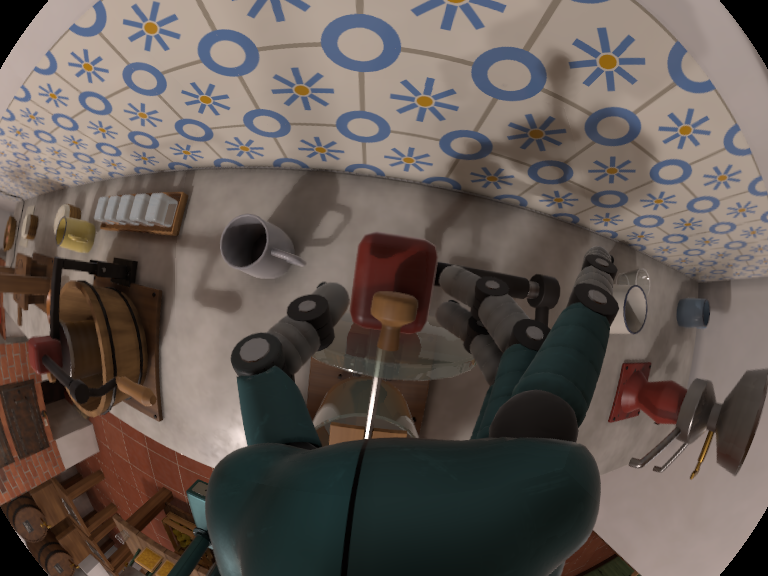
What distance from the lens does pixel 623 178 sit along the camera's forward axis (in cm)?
25.5

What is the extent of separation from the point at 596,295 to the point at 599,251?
0.157 feet

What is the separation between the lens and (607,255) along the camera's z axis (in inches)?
3.70

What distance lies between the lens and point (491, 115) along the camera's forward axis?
0.785ft

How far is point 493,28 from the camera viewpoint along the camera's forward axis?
126 millimetres

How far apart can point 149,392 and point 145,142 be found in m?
0.438

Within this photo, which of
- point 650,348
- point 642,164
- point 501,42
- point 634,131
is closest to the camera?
point 501,42

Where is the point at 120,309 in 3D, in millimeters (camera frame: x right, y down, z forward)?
(-525, 43, 344)

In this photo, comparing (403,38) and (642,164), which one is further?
(642,164)

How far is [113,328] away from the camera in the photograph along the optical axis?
305mm

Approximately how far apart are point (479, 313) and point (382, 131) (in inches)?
11.79

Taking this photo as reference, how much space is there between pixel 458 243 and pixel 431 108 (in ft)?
0.815

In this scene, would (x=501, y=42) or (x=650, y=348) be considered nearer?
(x=501, y=42)

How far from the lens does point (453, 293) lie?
0.417 feet

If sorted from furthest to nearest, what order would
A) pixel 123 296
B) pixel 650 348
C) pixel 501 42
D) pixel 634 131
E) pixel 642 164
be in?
pixel 650 348
pixel 123 296
pixel 642 164
pixel 634 131
pixel 501 42

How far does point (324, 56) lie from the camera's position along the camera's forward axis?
18.4cm

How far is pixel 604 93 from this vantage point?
142 millimetres

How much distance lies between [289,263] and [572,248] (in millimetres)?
561

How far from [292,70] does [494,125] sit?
0.771ft

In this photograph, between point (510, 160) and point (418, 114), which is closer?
point (418, 114)

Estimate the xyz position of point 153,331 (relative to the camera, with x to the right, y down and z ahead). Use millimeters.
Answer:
(-475, 90, 400)

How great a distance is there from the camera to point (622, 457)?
0.451 metres

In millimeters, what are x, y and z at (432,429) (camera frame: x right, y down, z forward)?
(88, 258, 434)
